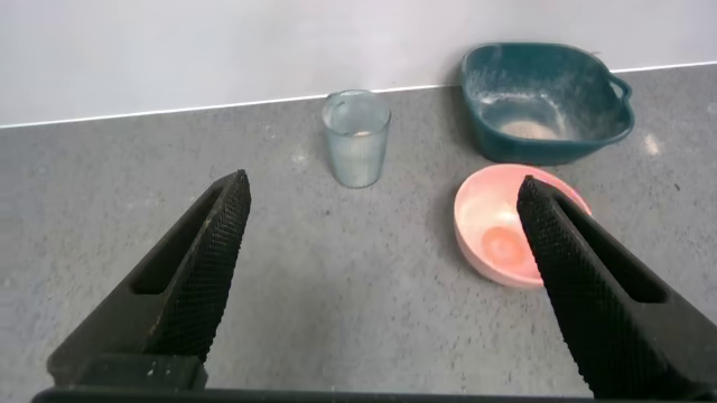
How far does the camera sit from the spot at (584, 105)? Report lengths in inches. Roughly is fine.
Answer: 21 in
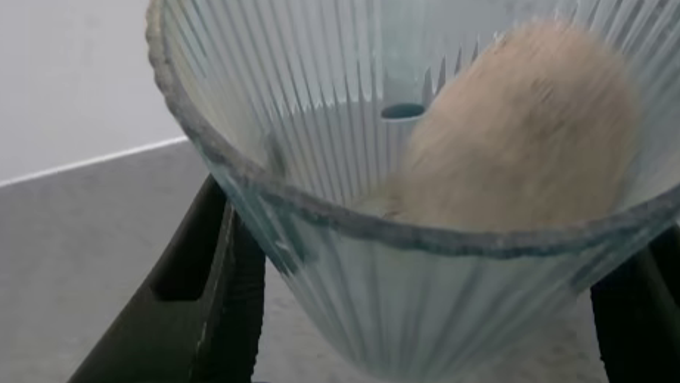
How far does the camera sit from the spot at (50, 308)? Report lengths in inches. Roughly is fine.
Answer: 17 in
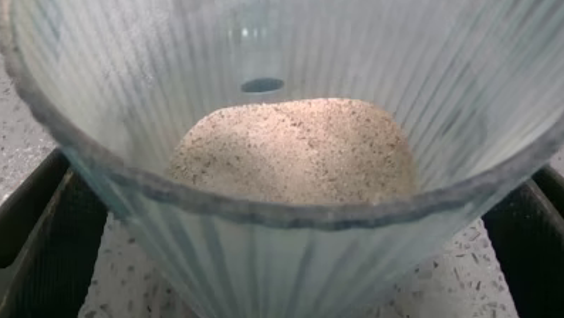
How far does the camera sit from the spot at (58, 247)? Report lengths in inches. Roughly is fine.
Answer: 3 in
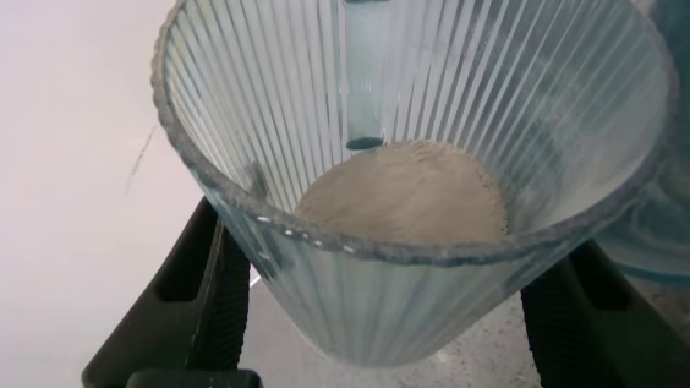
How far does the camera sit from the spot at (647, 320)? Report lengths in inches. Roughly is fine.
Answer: 3 in
